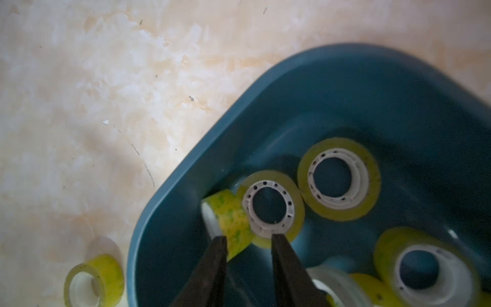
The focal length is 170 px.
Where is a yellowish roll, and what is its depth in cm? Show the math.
Pixel: (225, 220)
Opposite edges: (208, 232), (247, 216)
Size in pixels = √((247 - 208)² + (232 - 216)²) = 42 px
True size ≈ 2.7 cm
Distance = focal length × true size / size in pixels = 170 × 2.7 / 42 = 10.9 cm
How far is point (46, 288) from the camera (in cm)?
18.2
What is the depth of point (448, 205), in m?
0.102
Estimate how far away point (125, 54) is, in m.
0.180
